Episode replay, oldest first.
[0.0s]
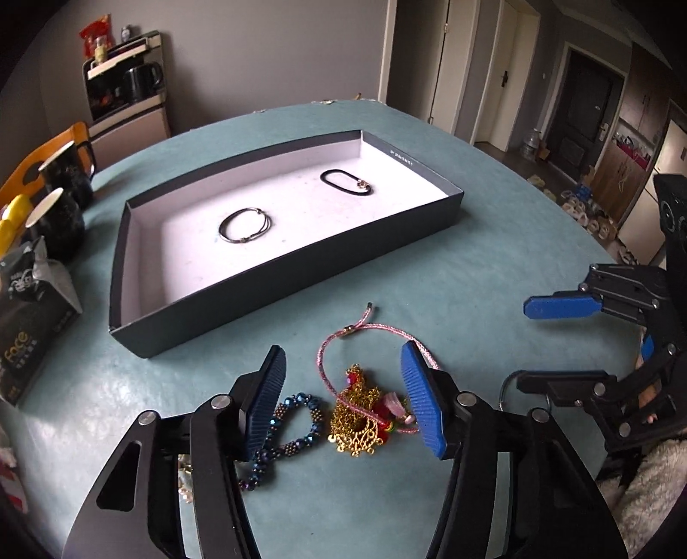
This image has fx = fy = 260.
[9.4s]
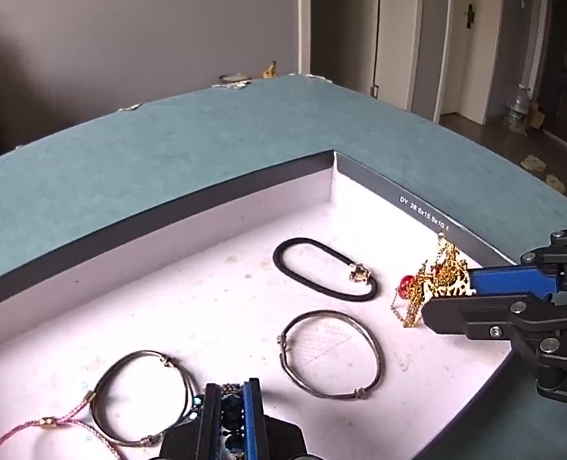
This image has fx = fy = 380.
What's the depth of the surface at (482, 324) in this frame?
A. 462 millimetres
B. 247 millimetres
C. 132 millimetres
C
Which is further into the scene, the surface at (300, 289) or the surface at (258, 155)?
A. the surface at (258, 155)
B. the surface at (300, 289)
A
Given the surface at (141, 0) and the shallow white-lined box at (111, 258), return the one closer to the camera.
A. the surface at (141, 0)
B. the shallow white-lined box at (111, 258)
B
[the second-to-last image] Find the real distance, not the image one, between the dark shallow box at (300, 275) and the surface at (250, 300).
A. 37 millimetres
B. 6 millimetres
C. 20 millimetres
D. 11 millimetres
A
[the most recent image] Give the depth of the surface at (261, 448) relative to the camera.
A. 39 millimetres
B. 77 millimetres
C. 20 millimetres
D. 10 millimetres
B
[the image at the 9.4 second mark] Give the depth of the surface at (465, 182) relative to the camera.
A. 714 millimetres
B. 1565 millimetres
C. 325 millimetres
C
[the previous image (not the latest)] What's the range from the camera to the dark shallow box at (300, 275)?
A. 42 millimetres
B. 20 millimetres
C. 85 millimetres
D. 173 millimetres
D
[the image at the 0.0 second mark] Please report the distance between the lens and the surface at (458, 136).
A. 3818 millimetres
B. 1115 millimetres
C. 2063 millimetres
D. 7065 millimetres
C
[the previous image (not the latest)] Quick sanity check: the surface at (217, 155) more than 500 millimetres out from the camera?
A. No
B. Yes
A
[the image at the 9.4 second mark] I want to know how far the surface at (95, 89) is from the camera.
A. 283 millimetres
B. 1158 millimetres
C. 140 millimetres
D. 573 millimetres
B
